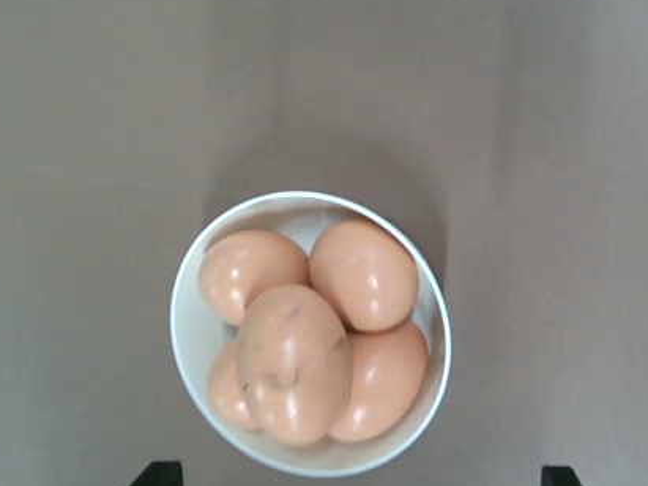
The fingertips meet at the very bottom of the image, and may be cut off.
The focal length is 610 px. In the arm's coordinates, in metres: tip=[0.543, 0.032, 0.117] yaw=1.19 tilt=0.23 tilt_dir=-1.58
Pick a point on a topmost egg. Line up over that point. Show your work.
Topmost egg: at (292, 363)
Going straight down, the gripper lands at: (421, 368)
Offset right in the picture: about -0.036 m
Offset up in the picture: about 0.016 m
Picture right, in the arm's axes = (cos(yaw), sin(yaw)) = (cos(1.19), sin(1.19)) = (0.372, 0.928)
Picture up, in the arm's axes = (-sin(yaw), cos(yaw)) = (-0.928, 0.372)
Move = offset right * picture right + offset up * picture up = -0.036 * (0.372, 0.928) + 0.016 * (-0.928, 0.372) = (-0.028, -0.027) m
Target = tip + move = (0.543, 0.032) + (-0.028, -0.027) = (0.515, 0.005) m
Length of the move = sqrt((-0.028)^2 + (-0.027)^2) = 0.039 m
Lined up to begin with (within 0.02 m)? 0.039 >= 0.02, so no
